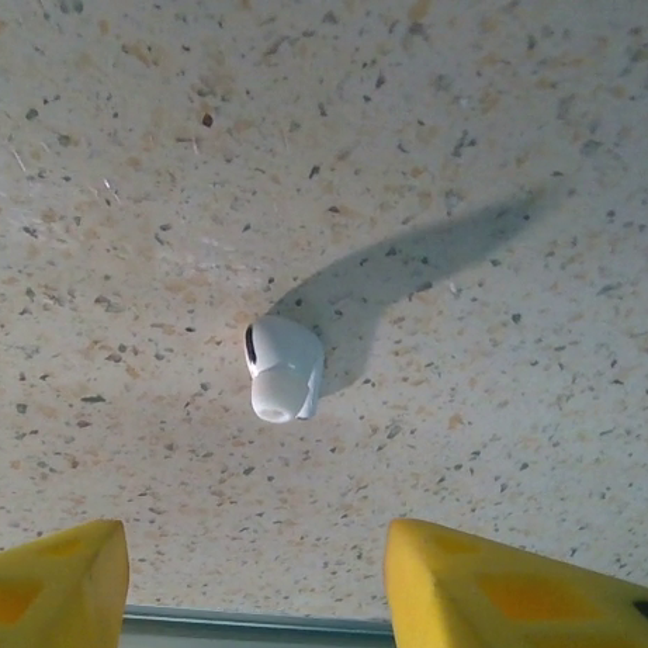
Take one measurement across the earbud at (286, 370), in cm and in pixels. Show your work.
Real span ≈ 2.1 cm
Edge pixels: (280, 317), (292, 418)
Span in pixels = √((292 - 280)² + (418 - 317)²) = 102 px
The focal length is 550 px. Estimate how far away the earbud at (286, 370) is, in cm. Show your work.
Depth = focal length · real span / span in pixels = 550 · 2.1 / 102 = 11.3 cm
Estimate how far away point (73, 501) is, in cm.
15.7
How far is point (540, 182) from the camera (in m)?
0.108
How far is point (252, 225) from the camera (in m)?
0.109
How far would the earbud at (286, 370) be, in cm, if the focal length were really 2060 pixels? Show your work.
Depth = focal length · real span / span in pixels = 2060 · 2.1 / 102 = 42.4 cm
